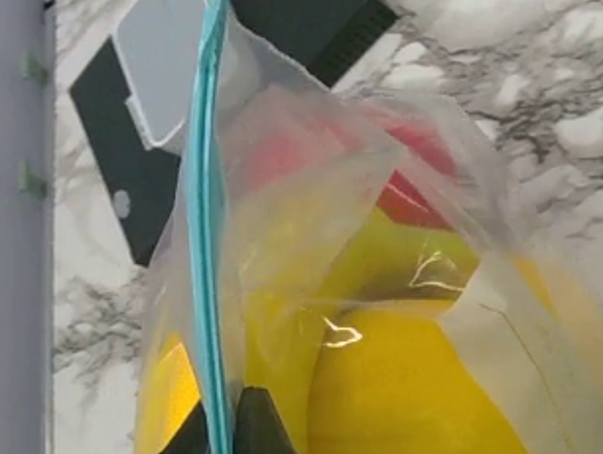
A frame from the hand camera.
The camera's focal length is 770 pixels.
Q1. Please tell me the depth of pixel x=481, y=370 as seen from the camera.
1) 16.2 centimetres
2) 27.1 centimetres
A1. 1) 16.2 centimetres

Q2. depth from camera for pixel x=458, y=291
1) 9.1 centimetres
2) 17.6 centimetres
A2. 2) 17.6 centimetres

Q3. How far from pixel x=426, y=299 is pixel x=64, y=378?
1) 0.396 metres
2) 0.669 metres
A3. 1) 0.396 metres

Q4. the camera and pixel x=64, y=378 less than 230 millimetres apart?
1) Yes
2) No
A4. 2) No

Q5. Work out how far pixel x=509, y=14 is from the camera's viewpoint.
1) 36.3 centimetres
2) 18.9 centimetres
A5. 1) 36.3 centimetres

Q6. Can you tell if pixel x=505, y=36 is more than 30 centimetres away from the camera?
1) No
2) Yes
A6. 2) Yes

